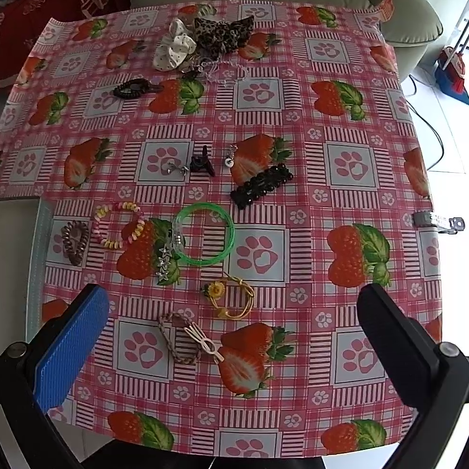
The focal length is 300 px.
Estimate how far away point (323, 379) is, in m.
0.28
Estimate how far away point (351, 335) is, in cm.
29.7
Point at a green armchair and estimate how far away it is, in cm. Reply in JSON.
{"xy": [416, 30], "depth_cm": 63.8}
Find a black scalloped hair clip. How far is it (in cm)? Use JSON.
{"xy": [269, 180], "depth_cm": 36.9}
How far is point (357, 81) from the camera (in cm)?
43.7
